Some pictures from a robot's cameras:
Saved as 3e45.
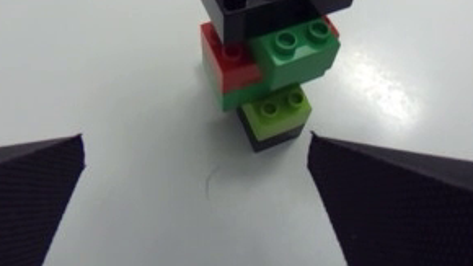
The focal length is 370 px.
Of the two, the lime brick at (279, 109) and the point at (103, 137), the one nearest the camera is the lime brick at (279, 109).
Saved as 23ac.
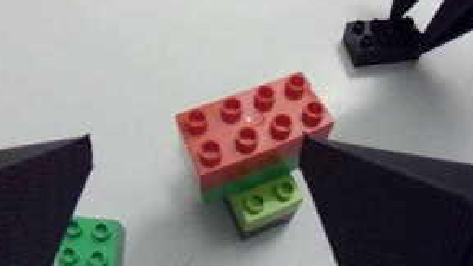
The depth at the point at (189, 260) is 20.1 cm.
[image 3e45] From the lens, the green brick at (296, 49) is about 14.4 cm away.
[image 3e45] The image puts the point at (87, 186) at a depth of 21.7 cm.
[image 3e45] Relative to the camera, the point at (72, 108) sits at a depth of 23.7 cm.
